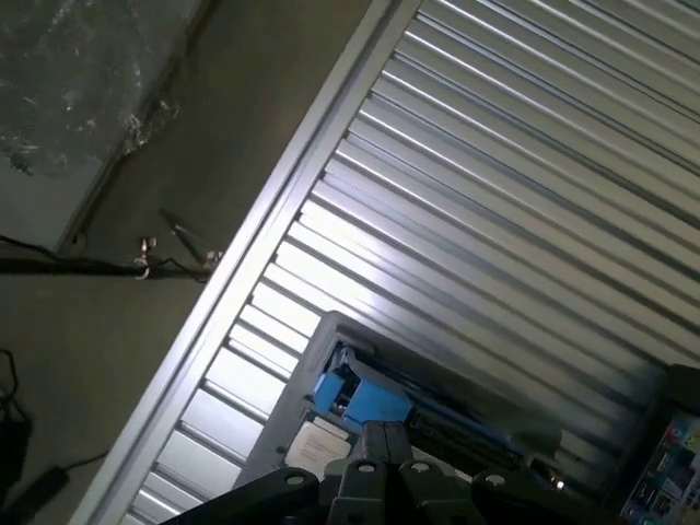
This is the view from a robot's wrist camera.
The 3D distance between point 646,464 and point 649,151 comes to 250 millimetres.
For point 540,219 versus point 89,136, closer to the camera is point 540,219.
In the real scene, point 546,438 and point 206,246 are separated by 1036 millimetres, point to point.
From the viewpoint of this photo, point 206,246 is 1195 millimetres away.
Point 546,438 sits 343 millimetres from the camera.
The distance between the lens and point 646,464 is 323 millimetres.
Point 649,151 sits 356 millimetres from the camera.
